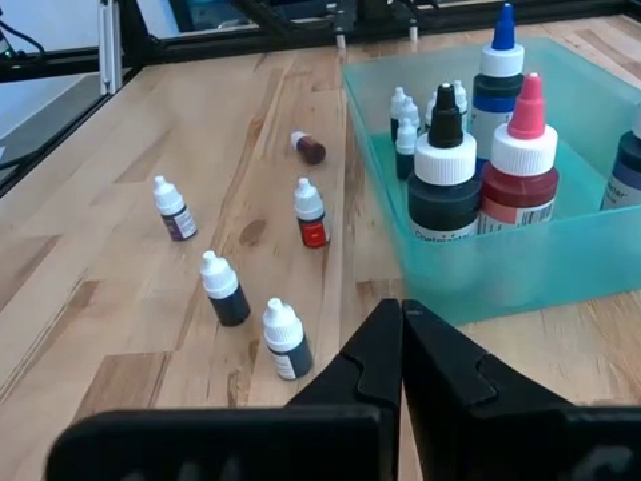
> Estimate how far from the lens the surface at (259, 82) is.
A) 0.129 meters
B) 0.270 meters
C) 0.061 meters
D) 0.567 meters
D) 0.567 meters
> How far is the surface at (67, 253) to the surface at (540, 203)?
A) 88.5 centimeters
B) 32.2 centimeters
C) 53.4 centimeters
B) 32.2 centimeters
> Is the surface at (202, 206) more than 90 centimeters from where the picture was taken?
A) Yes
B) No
B) No
